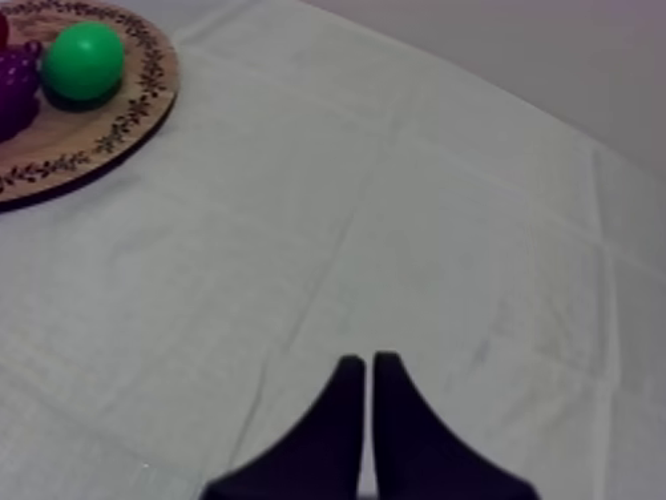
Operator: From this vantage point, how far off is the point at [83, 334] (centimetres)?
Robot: About 28.1 centimetres.
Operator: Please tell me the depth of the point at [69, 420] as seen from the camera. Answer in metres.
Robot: Depth: 0.242 metres.
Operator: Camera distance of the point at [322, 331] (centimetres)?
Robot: I'd estimate 30.6 centimetres.
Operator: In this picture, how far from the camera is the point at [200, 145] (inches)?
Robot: The point at [200, 145] sits about 16.1 inches away.
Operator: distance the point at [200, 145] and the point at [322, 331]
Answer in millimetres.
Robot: Somewhere around 197 millimetres.
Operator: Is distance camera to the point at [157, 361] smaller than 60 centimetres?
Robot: yes
